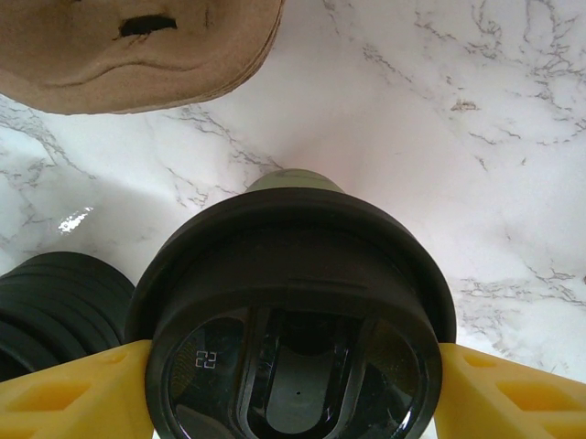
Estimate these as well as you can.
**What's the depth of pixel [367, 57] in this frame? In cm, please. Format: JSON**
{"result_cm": 18.2}

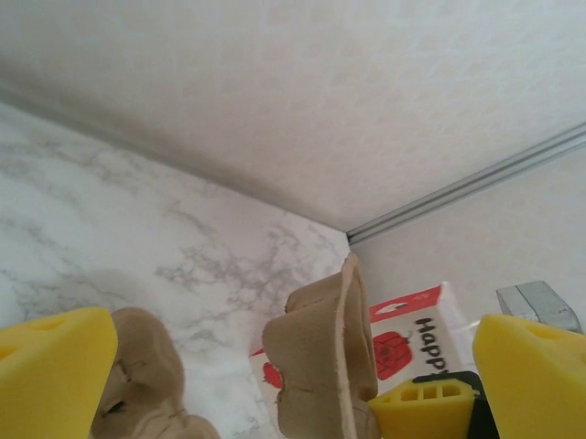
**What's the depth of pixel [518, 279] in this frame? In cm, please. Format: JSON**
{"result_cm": 73.8}

